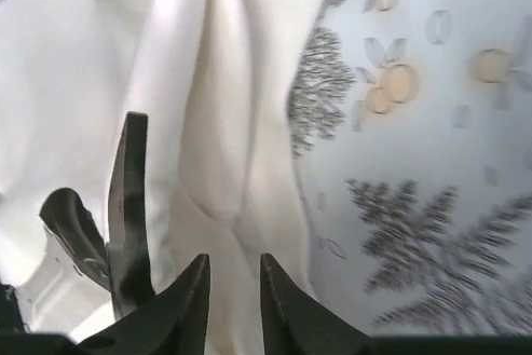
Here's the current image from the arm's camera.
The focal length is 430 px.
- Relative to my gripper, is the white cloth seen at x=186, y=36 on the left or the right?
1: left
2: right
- 1
